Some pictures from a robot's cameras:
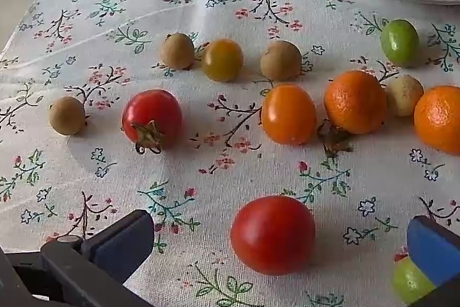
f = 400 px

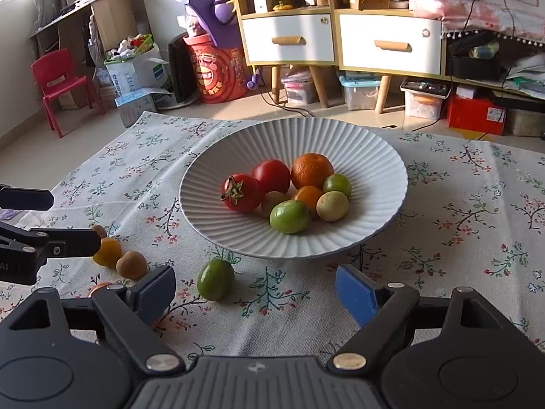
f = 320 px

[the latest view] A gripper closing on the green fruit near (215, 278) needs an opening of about 1 in.
